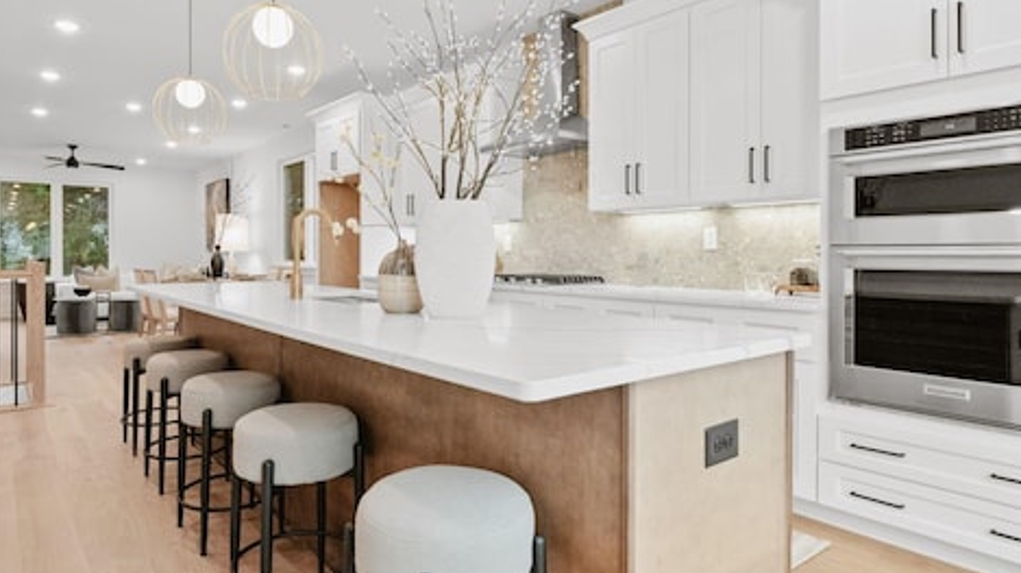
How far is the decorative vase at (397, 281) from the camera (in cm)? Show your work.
Opposite edges: (400, 239), (410, 314)
Physical span ≈ 24.4 cm
Span in the image = √((410 − 400)² + (314 − 239)²) = 76 px
Focal length ≈ 670 px
Distance from the camera = focal length × physical span / span in the image = 670 × 24.4 / 76 = 215.1 cm
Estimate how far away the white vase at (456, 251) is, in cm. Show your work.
Opposite edges: (454, 199), (454, 318)
Physical span ≈ 33.6 cm
Span in the image = 318 − 199 = 119 px
Distance from the camera = focal length × physical span / span in the image = 670 × 33.6 / 119 = 189.2 cm
